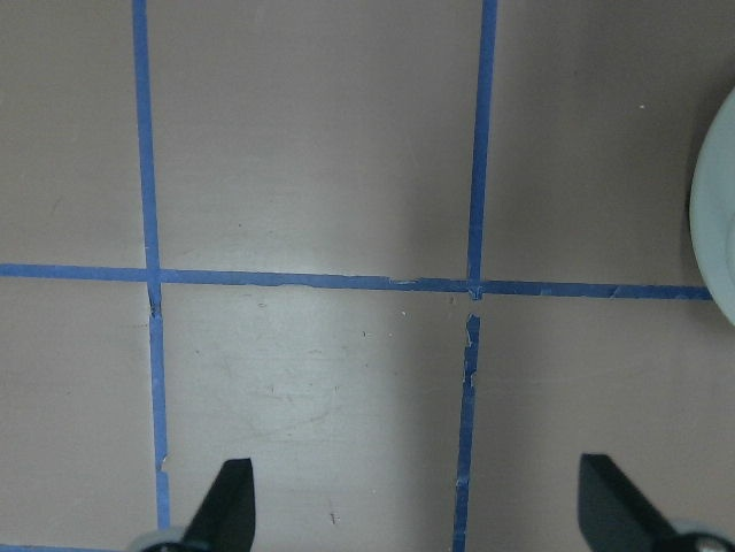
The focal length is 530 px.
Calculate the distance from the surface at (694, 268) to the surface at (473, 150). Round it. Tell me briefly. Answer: About 0.18 m apart.
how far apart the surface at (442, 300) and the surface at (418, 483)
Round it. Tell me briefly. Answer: Roughly 0.15 m in a straight line.
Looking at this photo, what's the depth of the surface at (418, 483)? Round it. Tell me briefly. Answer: Estimated at 0.42 m.
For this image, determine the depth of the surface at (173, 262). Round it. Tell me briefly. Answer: 0.40 m.
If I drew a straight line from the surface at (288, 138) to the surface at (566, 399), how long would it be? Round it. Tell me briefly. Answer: 0.28 m
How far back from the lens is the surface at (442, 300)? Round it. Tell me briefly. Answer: Depth: 0.40 m.
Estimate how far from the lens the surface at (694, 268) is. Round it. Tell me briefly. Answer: Approximately 0.39 m.
